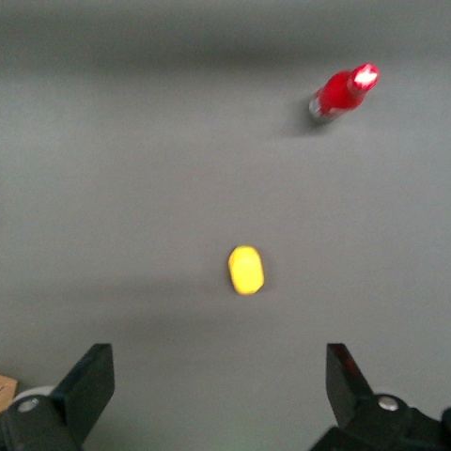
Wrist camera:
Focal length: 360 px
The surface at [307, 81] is zero millimetres above the work surface.
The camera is five hundred ninety-six millimetres above the work surface.
